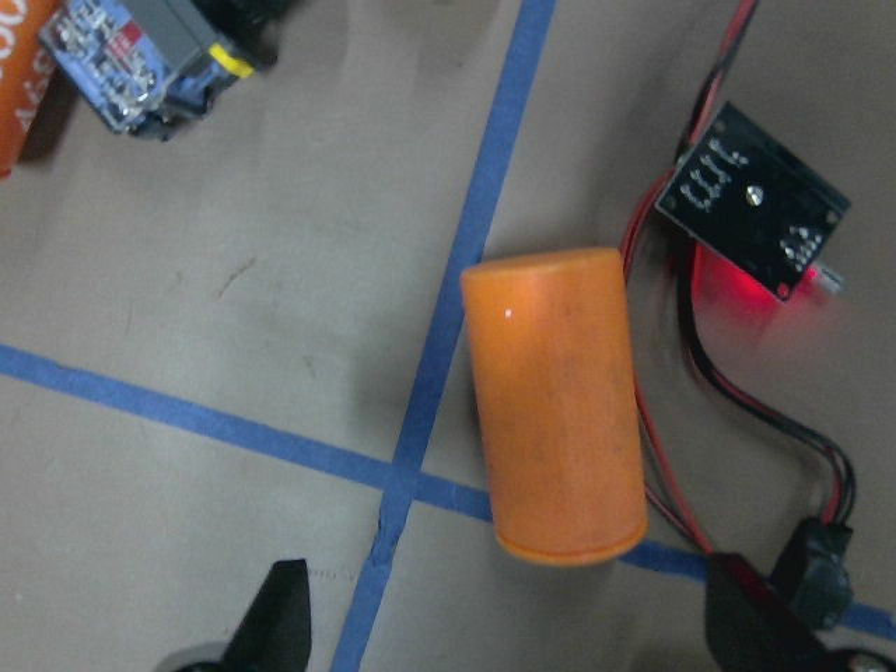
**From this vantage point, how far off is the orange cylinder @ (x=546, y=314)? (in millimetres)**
169

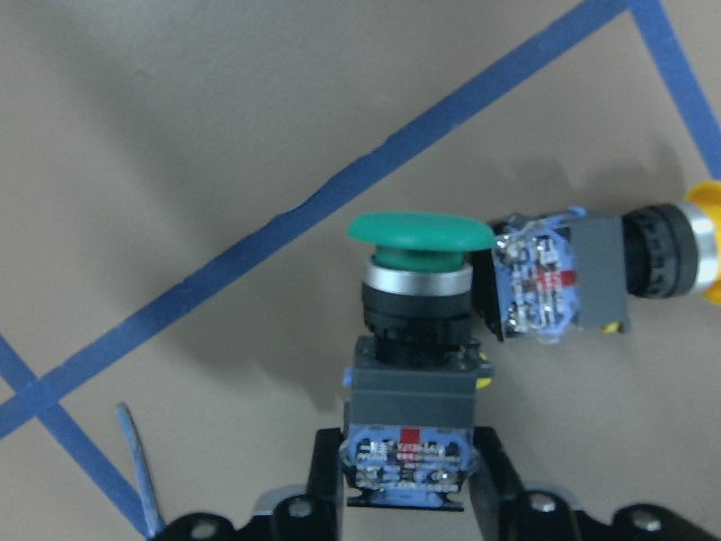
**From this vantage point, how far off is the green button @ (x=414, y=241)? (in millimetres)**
128

